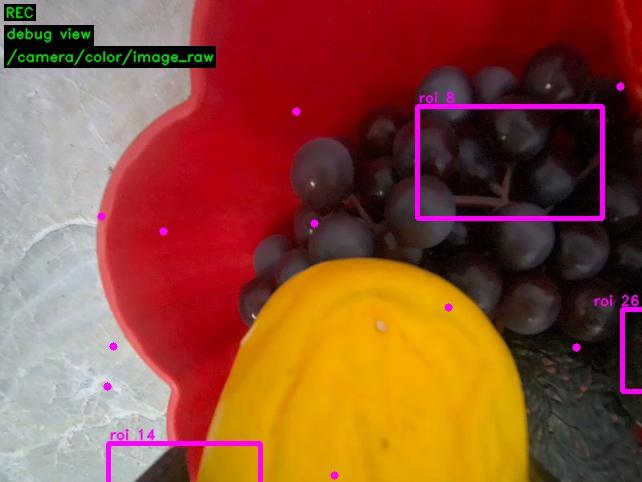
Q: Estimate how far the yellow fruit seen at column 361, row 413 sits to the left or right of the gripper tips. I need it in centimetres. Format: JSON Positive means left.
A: {"left_cm": -0.3}
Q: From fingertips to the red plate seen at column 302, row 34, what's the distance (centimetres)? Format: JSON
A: {"value_cm": 10.8}
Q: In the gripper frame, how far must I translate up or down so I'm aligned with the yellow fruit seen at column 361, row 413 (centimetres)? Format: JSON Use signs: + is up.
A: {"up_cm": 3.6}
